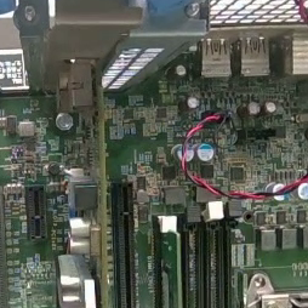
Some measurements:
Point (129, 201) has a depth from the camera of 22.8 cm.
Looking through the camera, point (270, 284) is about 24.6 cm away.
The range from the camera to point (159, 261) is 23.1 cm.
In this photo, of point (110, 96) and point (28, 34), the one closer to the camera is point (28, 34).
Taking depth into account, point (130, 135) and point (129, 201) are 3.2 cm apart.
